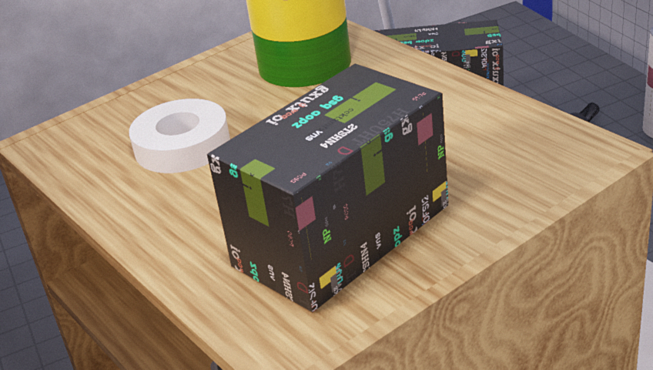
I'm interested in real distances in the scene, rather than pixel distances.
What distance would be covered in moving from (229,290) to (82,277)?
0.925 ft

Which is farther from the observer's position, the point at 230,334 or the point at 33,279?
the point at 33,279

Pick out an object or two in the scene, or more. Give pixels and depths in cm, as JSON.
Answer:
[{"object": "box", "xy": [331, 183], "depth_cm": 52.2}]

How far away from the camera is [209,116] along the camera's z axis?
0.707m

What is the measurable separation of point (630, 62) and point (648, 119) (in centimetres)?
31.3

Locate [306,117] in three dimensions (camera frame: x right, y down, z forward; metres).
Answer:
(-0.011, -0.039, 0.564)

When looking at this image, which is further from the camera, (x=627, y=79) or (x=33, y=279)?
(x=627, y=79)

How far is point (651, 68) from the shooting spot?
3.576ft

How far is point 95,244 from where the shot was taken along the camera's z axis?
635mm

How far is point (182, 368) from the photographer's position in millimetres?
712

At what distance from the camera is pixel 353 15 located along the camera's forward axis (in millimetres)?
1368

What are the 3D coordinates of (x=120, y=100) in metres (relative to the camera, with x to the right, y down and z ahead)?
(-0.164, -0.067, 0.782)

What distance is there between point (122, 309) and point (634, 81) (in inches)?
30.05

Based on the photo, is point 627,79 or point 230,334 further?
point 627,79

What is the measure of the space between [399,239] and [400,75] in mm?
211

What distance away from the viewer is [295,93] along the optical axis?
758mm

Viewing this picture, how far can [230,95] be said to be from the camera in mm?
767

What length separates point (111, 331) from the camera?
754mm
